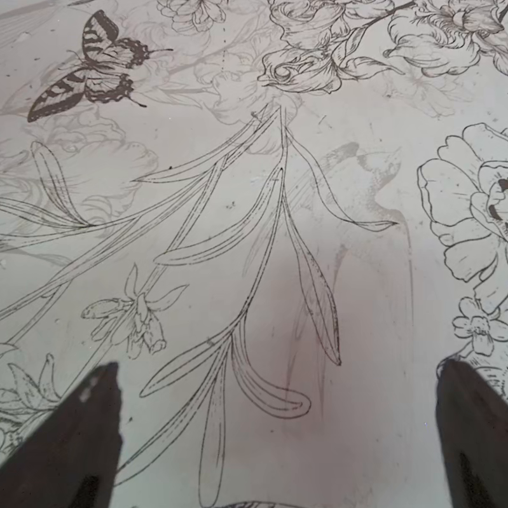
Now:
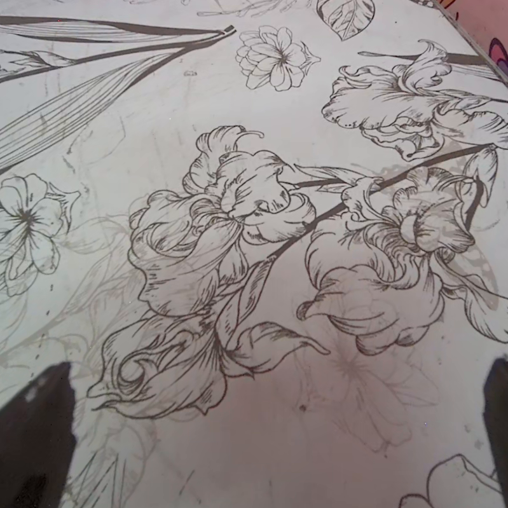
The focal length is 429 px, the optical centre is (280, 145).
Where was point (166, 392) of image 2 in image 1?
[305, 82]
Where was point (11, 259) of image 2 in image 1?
[194, 13]
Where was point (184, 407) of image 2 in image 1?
[316, 89]
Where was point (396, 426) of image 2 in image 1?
[445, 108]
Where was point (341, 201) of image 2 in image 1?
[412, 0]
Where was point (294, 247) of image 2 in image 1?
[380, 22]
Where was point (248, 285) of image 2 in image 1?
[351, 38]
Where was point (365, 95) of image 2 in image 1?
out of view
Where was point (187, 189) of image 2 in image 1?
out of view
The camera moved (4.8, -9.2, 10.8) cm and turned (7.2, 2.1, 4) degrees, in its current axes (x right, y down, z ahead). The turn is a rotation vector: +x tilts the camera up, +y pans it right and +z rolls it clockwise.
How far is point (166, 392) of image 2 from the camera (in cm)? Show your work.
Match in image 1: (305, 82)
Lens distortion: small, but non-square pixels can throw off triangulation
Depth by eye ~ 16.5 cm
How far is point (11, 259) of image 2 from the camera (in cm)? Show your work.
Match in image 1: (194, 13)
Lens distortion: small, but non-square pixels can throw off triangulation
Depth by eye ~ 19.7 cm
